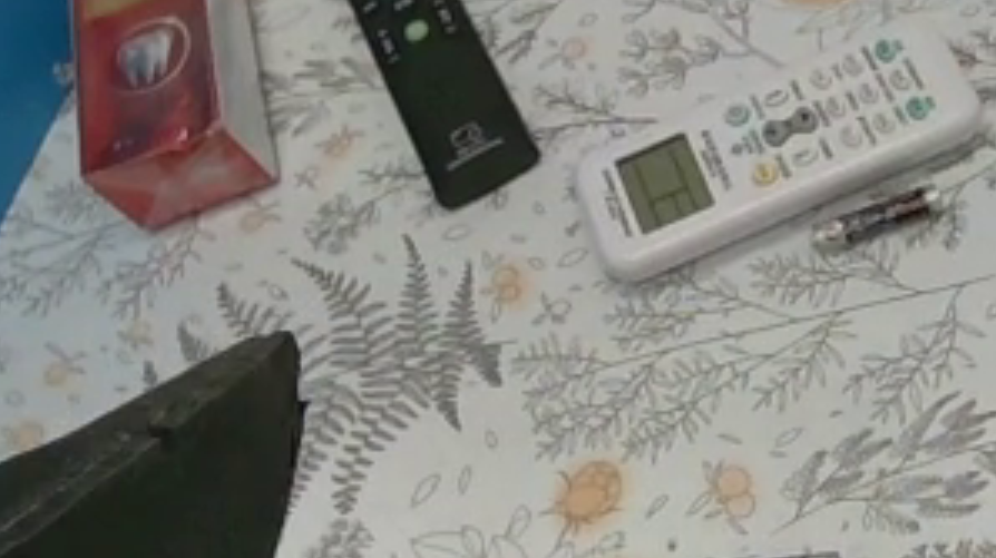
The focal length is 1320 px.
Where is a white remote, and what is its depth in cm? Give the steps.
Location: (887, 101)
Edges: (594, 226), (960, 71)
Span in the image = sqrt((960 - 594)^2 + (226 - 71)^2) = 397 px
Actual span: about 12.9 cm
Distance = focal length * actual span / span in the image = 1320 * 12.9 / 397 = 42.9 cm
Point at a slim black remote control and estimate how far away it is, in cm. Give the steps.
Location: (469, 135)
Edges: (379, 67), (469, 22)
Span in the image = sqrt((469 - 379)^2 + (67 - 22)^2) = 101 px
Actual span: about 3.7 cm
Distance = focal length * actual span / span in the image = 1320 * 3.7 / 101 = 48.4 cm
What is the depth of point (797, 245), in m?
0.432
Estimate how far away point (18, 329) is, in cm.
48.6
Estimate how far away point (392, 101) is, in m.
0.497
